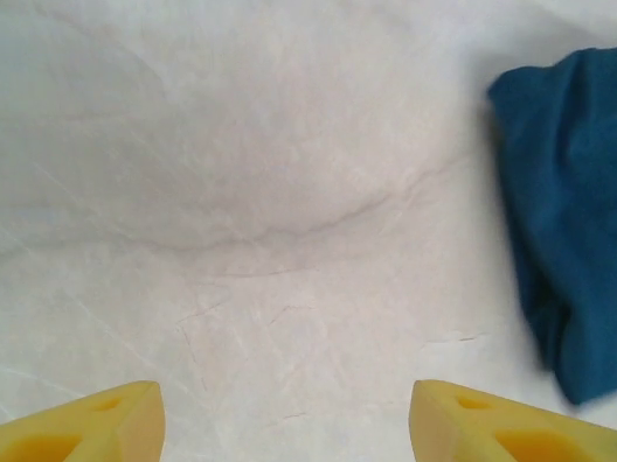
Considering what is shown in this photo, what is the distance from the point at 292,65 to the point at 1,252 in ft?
0.445

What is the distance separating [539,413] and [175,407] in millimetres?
123

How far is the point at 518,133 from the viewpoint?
0.745ft

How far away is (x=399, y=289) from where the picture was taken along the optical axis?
0.205 m

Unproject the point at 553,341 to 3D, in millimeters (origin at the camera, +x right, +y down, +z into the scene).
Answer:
(115, 52, 221)

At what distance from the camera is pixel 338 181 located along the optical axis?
0.201m

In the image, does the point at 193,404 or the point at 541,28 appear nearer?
the point at 193,404

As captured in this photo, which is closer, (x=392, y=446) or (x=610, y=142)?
(x=392, y=446)

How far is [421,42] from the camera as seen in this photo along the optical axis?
235 mm

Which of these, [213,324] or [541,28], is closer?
[213,324]

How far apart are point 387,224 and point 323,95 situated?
6.5 centimetres

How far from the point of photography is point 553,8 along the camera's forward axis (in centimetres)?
28.2

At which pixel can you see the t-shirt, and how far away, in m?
(594, 209), 0.226 m

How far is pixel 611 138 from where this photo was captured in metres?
0.227

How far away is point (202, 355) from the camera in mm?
166

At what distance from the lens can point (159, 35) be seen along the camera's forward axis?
17.9 cm

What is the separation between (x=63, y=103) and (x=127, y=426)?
0.131 metres

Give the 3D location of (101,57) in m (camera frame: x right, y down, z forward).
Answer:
(-0.078, -0.065, 0.168)
